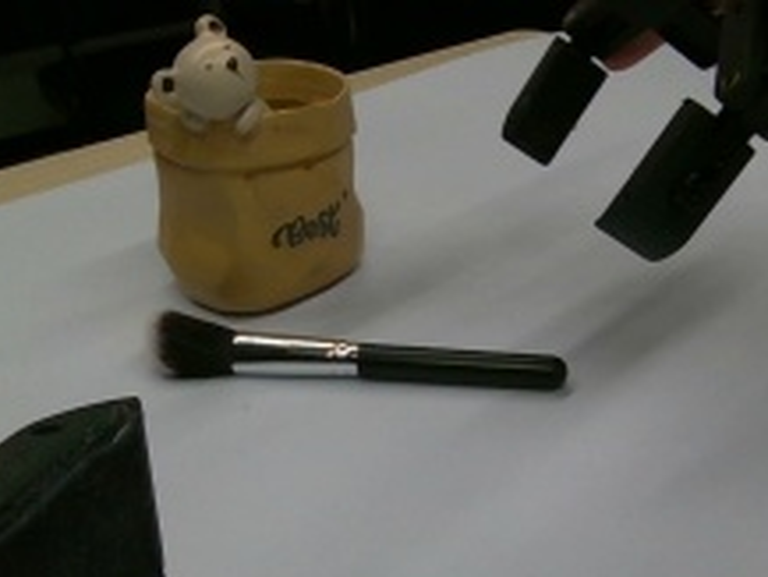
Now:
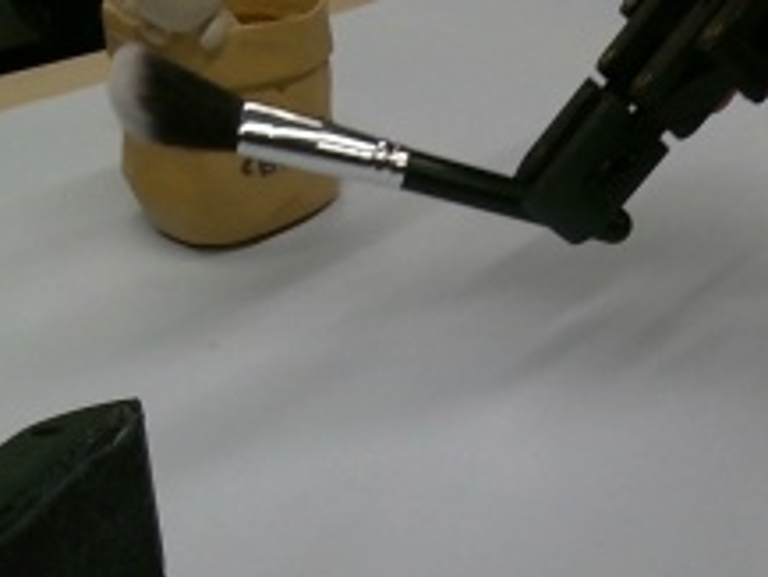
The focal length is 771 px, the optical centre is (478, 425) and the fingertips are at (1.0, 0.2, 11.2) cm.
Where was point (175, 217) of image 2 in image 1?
[207, 287]
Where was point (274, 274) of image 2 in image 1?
[300, 337]
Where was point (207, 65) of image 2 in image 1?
[241, 149]
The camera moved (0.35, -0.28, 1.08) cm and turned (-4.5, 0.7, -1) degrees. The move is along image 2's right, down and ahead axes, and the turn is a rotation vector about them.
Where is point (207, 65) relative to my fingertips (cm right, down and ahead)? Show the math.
Match in image 1: (241, 149)
Lens distortion: small
Corrected for the turn = (241, 149) rotated by (4.5, -0.7, 1) degrees = (228, 73)
Shift in x = 228 - 207 = 21 px
Pixels from centre = 228 - 478 = -250 px
Depth = (focal length * move right - pixels from centre * move ahead) / shift = (771 * 0.35 - (-250) * 1.08) / 21 = (269.85 - (-270)) / 21 = 539.85 / 21 = 25.7 cm
Right of the camera = (x - centre x) * depth / focal length = (207 - 478) * 25.7 / 771 = -9.0 cm
Down from the camera = (y - centre y) * depth / focal length = (65 - 425) * 25.7 / 771 = -12.0 cm
Offset = (right, down, depth) - fingertips = (-9.0, -12.0, 25.7) - (1.0, 0.2, 11.2) = (-10.0, -12.2, 14.5) cm
Is that point where the fingertips would close? no
